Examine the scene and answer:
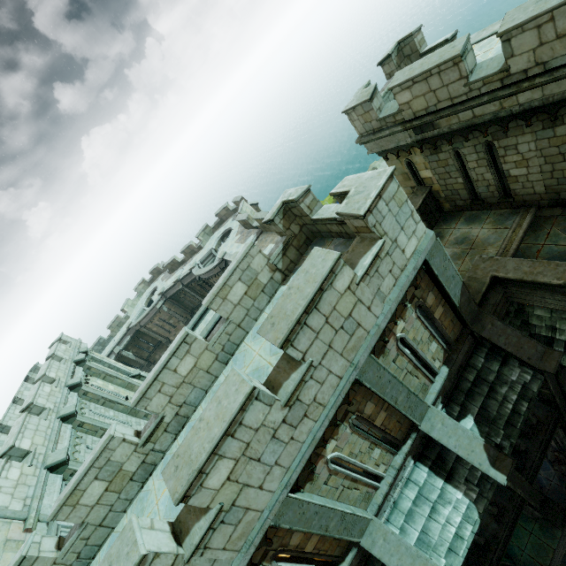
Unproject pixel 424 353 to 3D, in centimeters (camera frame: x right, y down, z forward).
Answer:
(381, 190, 764)

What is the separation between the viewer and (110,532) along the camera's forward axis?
729cm

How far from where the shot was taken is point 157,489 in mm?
7102

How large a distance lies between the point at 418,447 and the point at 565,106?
970 centimetres

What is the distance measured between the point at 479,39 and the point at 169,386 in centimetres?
1457

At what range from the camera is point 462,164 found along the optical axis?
10195mm

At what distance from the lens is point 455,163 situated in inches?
399

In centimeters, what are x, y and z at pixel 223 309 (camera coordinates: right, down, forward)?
(-166, 73, 789)

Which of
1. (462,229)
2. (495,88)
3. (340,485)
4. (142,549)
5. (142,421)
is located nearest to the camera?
(142,549)

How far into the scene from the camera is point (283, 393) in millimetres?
5172

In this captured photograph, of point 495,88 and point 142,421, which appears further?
point 142,421

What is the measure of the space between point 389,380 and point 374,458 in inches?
91.0

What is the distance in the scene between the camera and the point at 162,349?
3994cm

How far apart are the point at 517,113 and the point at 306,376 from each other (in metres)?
9.06

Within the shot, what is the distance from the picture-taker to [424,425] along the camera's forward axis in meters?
7.67

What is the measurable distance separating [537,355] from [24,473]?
17.5m

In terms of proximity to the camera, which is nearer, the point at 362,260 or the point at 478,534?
the point at 362,260

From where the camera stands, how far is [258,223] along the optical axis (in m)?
24.8

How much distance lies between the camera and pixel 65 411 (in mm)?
13891

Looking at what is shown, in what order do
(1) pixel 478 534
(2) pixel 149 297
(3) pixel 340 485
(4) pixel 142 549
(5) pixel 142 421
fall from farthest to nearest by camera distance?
(2) pixel 149 297, (5) pixel 142 421, (1) pixel 478 534, (3) pixel 340 485, (4) pixel 142 549

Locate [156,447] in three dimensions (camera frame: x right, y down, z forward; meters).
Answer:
(-3.36, 4.40, 7.55)

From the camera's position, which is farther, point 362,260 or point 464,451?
point 464,451

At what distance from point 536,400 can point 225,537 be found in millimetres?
11193
